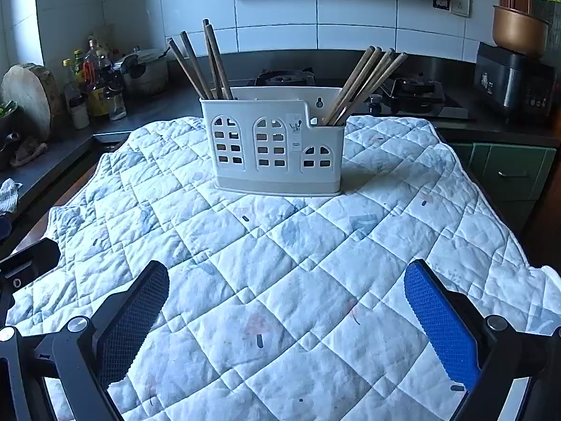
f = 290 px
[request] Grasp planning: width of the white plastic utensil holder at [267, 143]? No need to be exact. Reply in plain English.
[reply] Maybe 19 cm.
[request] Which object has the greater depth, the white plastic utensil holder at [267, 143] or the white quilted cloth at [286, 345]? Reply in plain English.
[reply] The white plastic utensil holder sits farther back.
